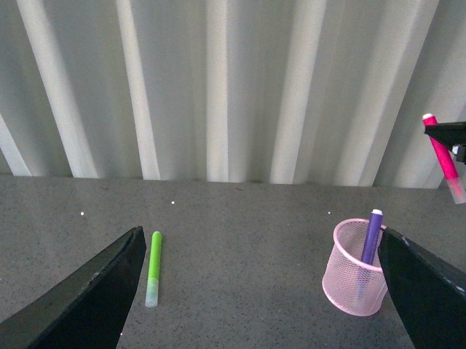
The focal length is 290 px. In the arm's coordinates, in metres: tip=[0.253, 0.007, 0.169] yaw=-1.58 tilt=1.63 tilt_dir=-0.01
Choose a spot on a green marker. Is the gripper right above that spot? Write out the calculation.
Green marker: pixel (153, 267)
Where the gripper would land: below the image
Error right in the image: about -0.119 m
Error up in the image: about 0.240 m
Image right, in the arm's axes = (cos(yaw), sin(yaw)) = (cos(-1.58), sin(-1.58)) = (-0.009, -1.000)
Image up, in the arm's axes = (-sin(yaw), cos(yaw)) = (1.000, -0.009)
Move = error right * image right + error up * image up = -0.119 * (-0.009, -1.000) + 0.240 * (1.000, -0.009) = (0.241, 0.117) m
Target = tip + move = (0.253, 0.007) + (0.241, 0.117) = (0.494, 0.124) m
Length of the move = sqrt(0.241^2 + 0.117^2) = 0.268 m
Lined up (within 0.02 m)? 0.268 >= 0.02, so no
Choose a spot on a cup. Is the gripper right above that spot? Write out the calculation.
Cup: pixel (355, 279)
Where the gripper would land: below the image
Error right in the image: about 0.146 m
Error up in the image: about 0.178 m
Image right, in the arm's axes = (cos(yaw), sin(yaw)) = (cos(-1.58), sin(-1.58)) = (-0.009, -1.000)
Image up, in the arm's axes = (-sin(yaw), cos(yaw)) = (1.000, -0.009)
Move = error right * image right + error up * image up = 0.146 * (-0.009, -1.000) + 0.178 * (1.000, -0.009) = (0.177, -0.148) m
Target = tip + move = (0.253, 0.007) + (0.177, -0.148) = (0.430, -0.141) m
Length of the move = sqrt(0.177^2 + (-0.148)^2) = 0.231 m
Lined up (within 0.02 m)? 0.231 >= 0.02, so no
